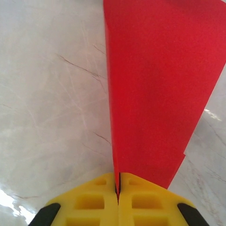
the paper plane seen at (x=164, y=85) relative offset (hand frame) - right 3.0 cm, up 3.7 cm, forward 4.6 cm
